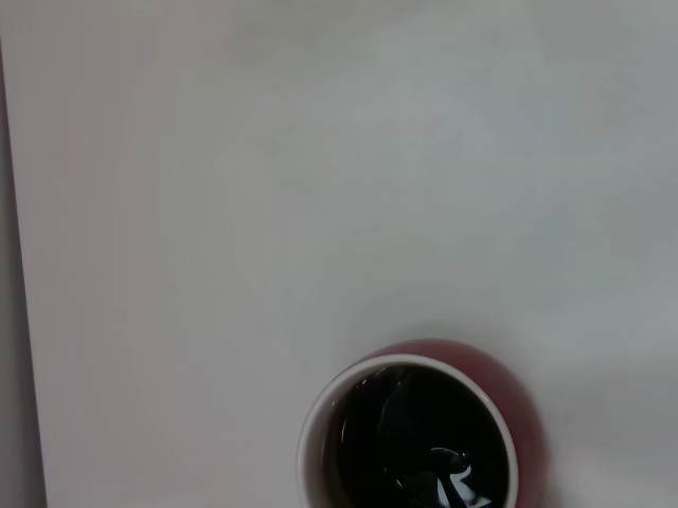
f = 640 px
Can you tell how far point (496, 192) is from the camera?
Roughly 30.6 centimetres.
State how much farther from the camera point (291, 250) is than the cup at (520, 411).
Roughly 5.4 centimetres.
Tell me if point (387, 120) is nearer to the camera than 15 centimetres. Reply YES or NO.
NO.
How much distance separates the camera from the grey metal glint at (451, 477)?
Roughly 28.3 centimetres.
